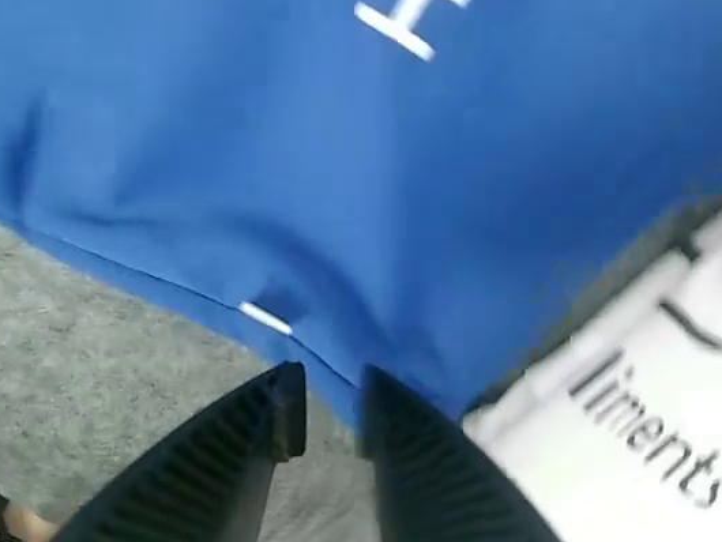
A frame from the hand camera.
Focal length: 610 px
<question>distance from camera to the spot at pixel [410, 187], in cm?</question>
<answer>17.1 centimeters or so.</answer>
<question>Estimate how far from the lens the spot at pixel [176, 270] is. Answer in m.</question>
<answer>Maybe 0.177 meters.</answer>
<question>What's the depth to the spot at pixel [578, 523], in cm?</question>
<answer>The camera is 20.3 centimeters from the spot at pixel [578, 523].</answer>
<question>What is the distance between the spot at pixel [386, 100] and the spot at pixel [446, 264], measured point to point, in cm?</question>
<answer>The distance is about 5.0 centimeters.</answer>
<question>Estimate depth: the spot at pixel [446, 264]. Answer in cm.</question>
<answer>Around 18.1 centimeters.</answer>
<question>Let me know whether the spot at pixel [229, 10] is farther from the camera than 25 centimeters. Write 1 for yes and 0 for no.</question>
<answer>0</answer>
